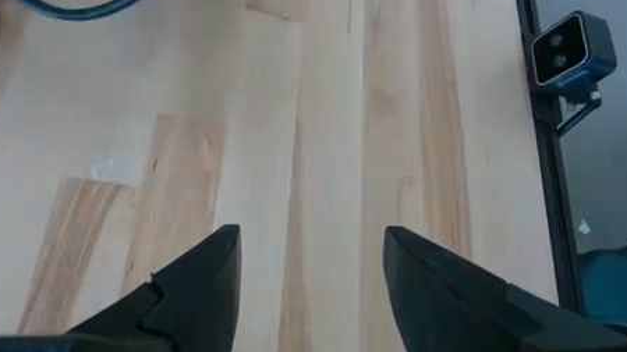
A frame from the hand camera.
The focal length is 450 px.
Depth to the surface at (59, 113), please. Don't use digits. ten inches
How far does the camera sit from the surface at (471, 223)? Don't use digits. thirteen inches
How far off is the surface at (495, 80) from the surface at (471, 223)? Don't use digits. five inches
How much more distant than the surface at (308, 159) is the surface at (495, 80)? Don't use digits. three inches
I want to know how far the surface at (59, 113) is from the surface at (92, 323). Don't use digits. nine inches
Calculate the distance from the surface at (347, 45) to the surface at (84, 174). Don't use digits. eight inches
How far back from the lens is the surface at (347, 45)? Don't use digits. thirteen inches
